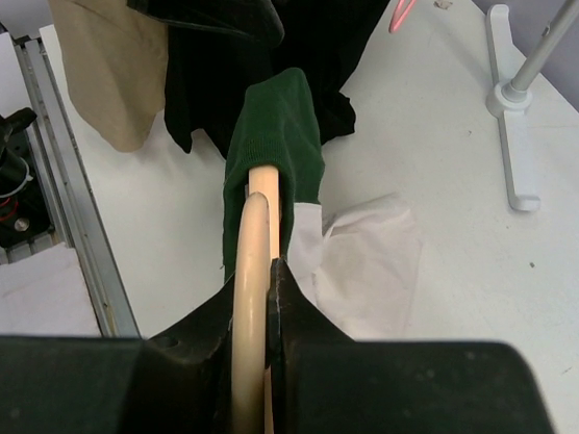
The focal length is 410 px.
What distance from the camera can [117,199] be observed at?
0.562 metres

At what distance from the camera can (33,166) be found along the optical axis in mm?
580

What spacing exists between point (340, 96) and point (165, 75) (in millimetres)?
248

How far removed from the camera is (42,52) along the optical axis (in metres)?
0.684

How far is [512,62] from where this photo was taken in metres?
0.639

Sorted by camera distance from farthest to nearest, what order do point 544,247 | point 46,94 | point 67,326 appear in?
point 46,94 > point 544,247 > point 67,326

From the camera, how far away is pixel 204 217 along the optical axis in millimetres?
551

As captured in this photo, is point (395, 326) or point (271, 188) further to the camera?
point (395, 326)

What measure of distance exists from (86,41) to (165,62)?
4.03 inches

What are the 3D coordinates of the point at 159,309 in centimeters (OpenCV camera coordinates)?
(-16.1, 11.5, 50.1)

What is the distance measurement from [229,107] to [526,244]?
1.373 ft

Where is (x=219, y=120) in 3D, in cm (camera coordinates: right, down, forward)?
(-8.7, -11.9, 50.1)

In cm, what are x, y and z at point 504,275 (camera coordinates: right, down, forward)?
(27.3, 7.4, 51.9)

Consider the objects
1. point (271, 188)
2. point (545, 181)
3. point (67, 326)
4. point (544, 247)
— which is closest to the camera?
point (271, 188)

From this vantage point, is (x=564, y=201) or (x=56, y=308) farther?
(x=564, y=201)

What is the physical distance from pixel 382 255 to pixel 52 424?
1.706 ft

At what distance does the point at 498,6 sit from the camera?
26.35 inches

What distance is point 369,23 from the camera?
50.2 centimetres

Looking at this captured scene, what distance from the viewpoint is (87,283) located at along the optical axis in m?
0.517

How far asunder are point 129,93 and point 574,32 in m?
0.625

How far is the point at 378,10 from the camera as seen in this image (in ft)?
1.641

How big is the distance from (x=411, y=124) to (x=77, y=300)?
0.522m

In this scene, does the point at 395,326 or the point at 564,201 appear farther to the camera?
the point at 564,201
